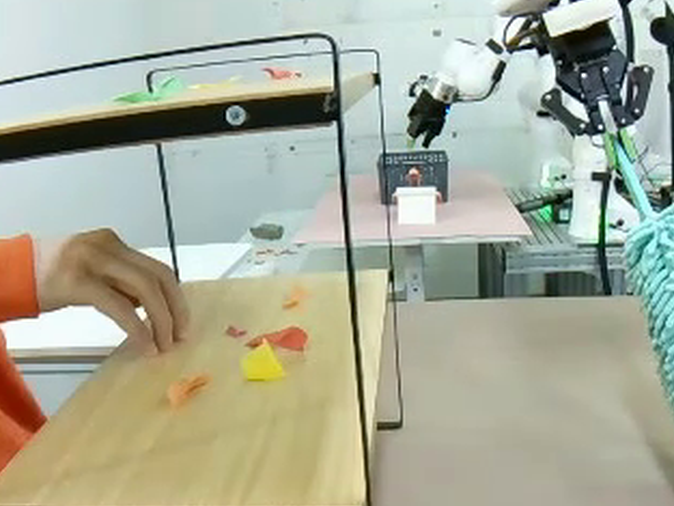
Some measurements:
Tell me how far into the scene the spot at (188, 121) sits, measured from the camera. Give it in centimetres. 28.8 centimetres from the camera.
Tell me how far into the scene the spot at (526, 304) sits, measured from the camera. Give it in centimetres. 107.6 centimetres from the camera.
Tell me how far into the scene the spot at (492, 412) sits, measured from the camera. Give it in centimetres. 76.5 centimetres from the camera.
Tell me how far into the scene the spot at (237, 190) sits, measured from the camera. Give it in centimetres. 359.2 centimetres from the camera.
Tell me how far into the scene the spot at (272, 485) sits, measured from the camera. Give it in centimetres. 35.0 centimetres from the camera.
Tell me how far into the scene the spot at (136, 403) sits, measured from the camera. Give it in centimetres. 45.2 centimetres from the camera.
